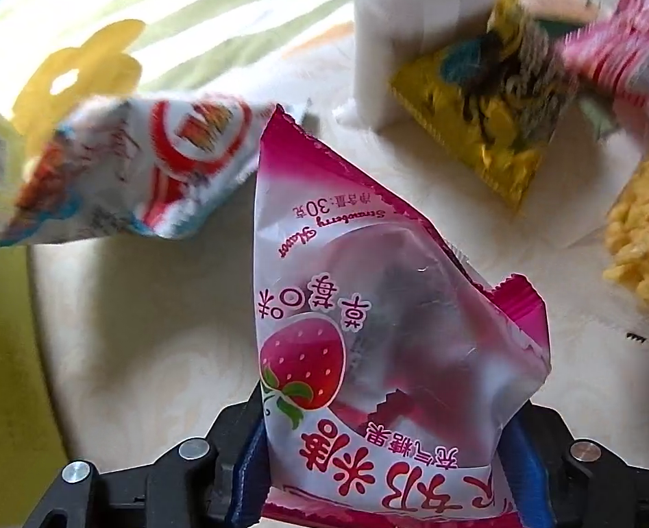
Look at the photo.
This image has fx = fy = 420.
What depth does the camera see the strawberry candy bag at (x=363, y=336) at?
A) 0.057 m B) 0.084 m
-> B
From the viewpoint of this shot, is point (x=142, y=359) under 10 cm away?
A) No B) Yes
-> A
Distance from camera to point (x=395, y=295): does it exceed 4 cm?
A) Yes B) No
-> A
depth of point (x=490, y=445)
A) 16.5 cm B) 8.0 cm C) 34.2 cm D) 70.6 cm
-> B
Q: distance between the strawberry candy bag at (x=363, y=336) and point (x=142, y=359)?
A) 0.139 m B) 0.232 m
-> A
